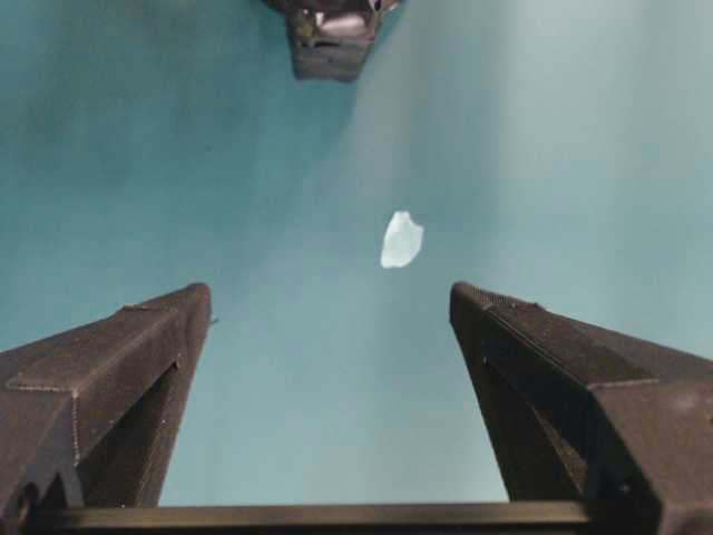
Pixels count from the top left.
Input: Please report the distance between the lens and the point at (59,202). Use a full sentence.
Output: The distance from the camera to the point at (59,202) is 8.8 inches.
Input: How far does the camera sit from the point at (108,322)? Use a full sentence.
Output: The picture puts the point at (108,322) at a depth of 5.0 inches.
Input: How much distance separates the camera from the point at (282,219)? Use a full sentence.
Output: The camera is separated from the point at (282,219) by 9.0 inches.
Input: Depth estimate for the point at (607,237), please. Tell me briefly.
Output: The depth at the point at (607,237) is 9.2 inches.
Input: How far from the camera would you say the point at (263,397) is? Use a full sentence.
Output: From the look of it, the point at (263,397) is 8.9 inches from the camera.
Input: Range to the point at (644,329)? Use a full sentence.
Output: Looking through the camera, the point at (644,329) is about 9.1 inches away.
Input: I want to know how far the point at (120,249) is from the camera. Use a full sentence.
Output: Measured from the camera, the point at (120,249) is 8.8 inches away.
